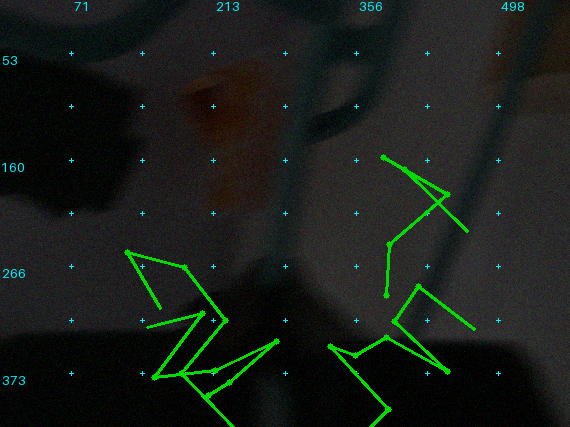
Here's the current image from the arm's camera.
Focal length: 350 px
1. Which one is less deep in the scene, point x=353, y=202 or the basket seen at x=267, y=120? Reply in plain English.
Point x=353, y=202 is closer to the camera.
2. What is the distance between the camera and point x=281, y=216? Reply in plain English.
I'd estimate 102 mm.
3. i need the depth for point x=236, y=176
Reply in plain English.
657 mm.
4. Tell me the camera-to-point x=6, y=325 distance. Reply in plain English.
758 mm or so.
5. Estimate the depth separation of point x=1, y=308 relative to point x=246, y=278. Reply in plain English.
About 630 mm.
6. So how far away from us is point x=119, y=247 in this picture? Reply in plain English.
Estimated at 838 mm.
